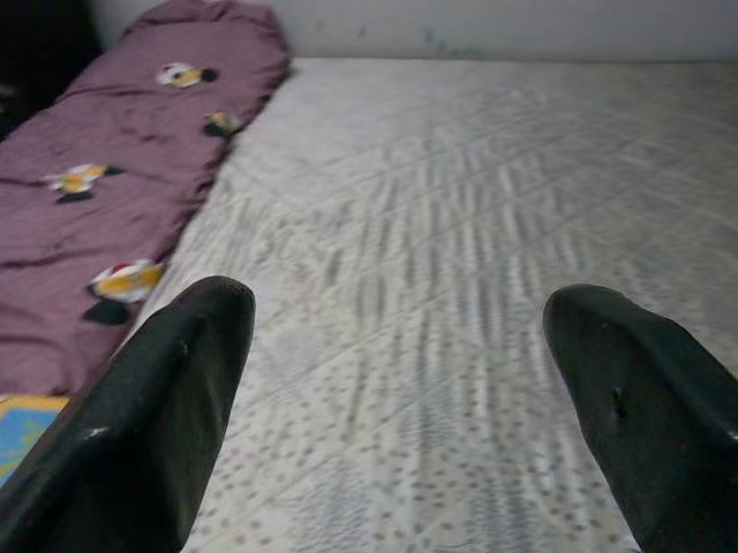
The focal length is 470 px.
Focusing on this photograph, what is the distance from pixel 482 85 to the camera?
43.73 inches

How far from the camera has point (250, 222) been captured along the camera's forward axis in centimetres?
71.2

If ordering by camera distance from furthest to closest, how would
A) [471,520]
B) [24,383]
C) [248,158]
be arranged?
[248,158], [24,383], [471,520]

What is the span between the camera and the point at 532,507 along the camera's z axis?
392 millimetres

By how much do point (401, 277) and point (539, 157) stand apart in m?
0.417

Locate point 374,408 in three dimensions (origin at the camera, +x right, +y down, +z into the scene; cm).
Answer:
(0.4, 13.1, 46.6)

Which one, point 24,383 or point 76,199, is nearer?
point 24,383

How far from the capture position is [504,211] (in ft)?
2.360

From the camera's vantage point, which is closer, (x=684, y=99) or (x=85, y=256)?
(x=85, y=256)

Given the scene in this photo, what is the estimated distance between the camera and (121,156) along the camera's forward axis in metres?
0.839

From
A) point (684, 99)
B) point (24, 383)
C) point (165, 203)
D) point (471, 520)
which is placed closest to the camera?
point (471, 520)

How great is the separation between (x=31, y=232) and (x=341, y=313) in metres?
0.482

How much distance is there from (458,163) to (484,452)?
545 mm

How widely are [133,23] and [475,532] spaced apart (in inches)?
54.66

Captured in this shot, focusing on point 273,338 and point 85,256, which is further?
point 85,256

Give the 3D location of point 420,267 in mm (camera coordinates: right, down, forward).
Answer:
(66, -12, 623)

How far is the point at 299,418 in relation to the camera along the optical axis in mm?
460

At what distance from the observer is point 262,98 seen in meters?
1.035

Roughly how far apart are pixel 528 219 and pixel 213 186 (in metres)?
0.518

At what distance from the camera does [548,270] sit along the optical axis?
0.617 metres

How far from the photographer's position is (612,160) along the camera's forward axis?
837mm

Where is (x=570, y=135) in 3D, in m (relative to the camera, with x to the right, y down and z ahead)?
(0.392, -0.279, 0.913)

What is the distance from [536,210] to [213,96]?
2.352 ft
